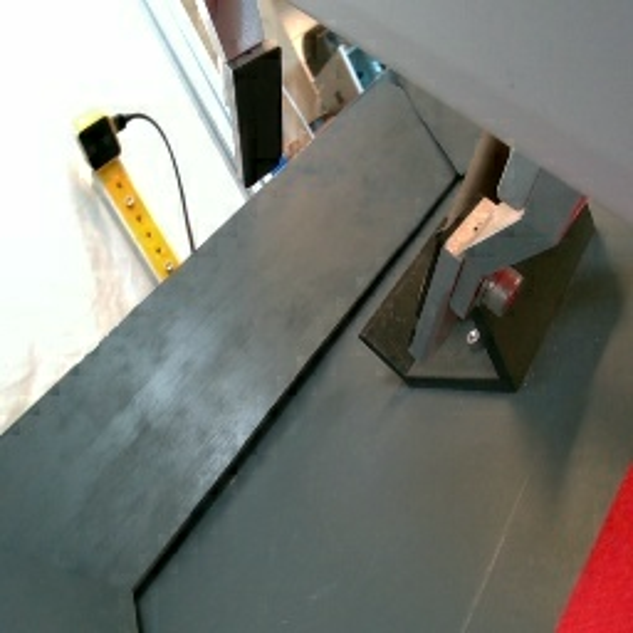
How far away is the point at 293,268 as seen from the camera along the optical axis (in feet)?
1.506

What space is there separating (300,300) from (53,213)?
0.332 metres

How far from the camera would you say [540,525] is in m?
0.144

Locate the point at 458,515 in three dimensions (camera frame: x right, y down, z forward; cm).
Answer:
(6.6, 6.5, 17.1)

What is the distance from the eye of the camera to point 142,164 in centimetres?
55.0

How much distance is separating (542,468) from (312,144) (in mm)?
486

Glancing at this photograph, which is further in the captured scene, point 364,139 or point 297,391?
point 364,139

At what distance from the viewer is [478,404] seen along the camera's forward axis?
8.24 inches

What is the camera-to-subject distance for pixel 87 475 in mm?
357

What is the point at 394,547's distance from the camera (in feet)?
0.596

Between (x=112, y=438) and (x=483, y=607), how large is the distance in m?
0.346

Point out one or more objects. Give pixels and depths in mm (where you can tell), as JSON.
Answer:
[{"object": "cable", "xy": [176, 166]}, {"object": "board", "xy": [607, 565], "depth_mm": 75}]

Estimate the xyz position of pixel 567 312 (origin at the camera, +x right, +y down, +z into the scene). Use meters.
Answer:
(0.143, -0.003, 0.212)

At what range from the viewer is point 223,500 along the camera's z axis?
335 mm

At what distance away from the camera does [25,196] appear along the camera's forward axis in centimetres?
47.6

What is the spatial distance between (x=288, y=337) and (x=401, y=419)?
0.618ft

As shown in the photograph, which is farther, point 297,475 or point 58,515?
point 58,515

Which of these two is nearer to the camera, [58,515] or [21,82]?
[58,515]
